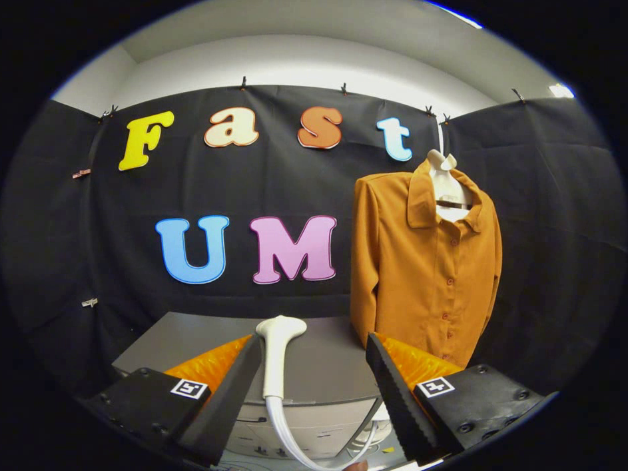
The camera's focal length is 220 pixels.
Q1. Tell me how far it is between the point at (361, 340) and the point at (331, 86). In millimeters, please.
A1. 1289 millimeters

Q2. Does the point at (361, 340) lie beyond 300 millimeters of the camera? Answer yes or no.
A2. Yes

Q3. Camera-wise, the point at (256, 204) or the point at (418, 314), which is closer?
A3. The point at (418, 314)

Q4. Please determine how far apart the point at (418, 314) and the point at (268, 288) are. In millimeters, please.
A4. 645 millimeters

